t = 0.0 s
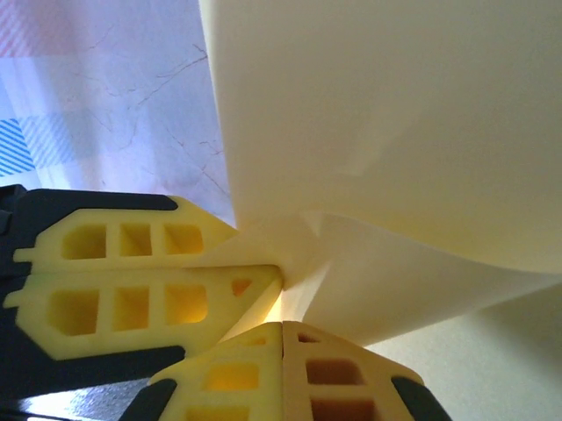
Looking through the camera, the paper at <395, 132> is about 64 mm away.
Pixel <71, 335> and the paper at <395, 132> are 80 mm apart.
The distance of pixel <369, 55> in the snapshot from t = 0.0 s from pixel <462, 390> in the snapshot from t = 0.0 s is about 70 mm.
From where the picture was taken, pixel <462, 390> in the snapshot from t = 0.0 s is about 72 mm away.
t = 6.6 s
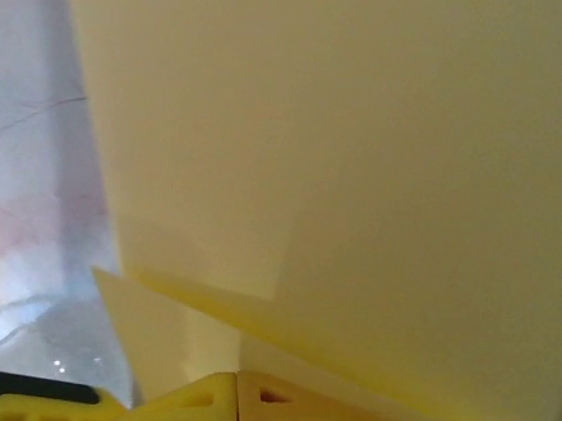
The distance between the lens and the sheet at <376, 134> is 68 mm.
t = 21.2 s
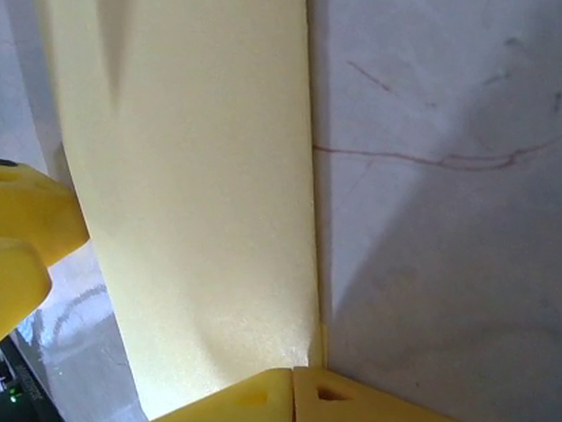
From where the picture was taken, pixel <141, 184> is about 117 mm away.
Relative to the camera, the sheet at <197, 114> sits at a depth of 89 mm.
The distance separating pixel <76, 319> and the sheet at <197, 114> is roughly 163 mm.
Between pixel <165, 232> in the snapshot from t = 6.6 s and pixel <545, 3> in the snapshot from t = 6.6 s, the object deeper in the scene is pixel <165, 232> in the snapshot from t = 6.6 s.
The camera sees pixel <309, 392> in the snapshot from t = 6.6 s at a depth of 82 mm.
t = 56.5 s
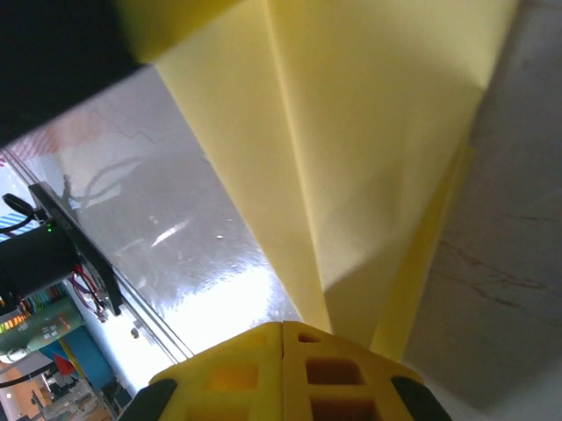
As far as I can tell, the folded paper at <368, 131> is 67 mm from the camera.
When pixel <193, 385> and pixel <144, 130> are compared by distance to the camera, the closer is pixel <193, 385>.
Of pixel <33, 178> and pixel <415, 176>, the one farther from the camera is pixel <33, 178>.
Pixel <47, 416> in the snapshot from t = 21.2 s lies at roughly 386 mm from the camera.
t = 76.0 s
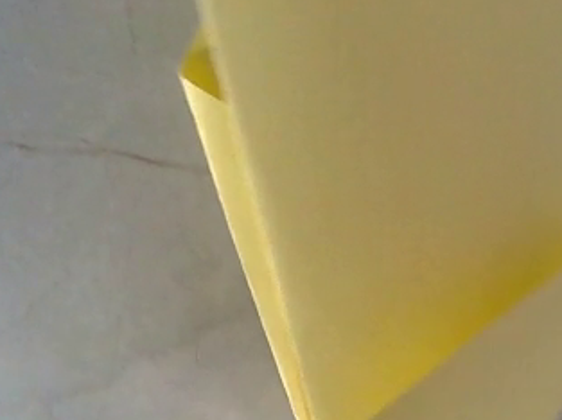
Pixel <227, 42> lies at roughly 100 mm from the camera.
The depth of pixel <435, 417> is 120 mm.
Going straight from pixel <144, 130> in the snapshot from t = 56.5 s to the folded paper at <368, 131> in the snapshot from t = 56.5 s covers 102 mm.
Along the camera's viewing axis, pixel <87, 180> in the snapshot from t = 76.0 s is 109 mm out.
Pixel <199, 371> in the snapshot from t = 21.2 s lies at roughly 128 mm from the camera.
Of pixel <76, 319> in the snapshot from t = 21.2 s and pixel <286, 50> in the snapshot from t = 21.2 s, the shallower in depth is pixel <286, 50> in the snapshot from t = 21.2 s.
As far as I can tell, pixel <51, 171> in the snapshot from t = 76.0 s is 108 mm from the camera.
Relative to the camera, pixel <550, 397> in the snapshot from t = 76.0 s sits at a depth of 133 mm.
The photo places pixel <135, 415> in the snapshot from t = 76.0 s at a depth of 122 mm.
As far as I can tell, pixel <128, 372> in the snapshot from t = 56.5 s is 554 mm from the camera.
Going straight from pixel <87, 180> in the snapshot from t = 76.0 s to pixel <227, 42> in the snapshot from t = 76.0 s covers 30 mm.
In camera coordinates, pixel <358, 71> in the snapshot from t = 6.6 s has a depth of 67 mm.
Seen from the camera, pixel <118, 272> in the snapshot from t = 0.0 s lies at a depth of 81 mm.
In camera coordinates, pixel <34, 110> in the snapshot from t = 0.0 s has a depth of 356 mm.
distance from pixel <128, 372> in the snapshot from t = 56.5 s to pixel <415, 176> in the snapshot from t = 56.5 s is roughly 618 mm
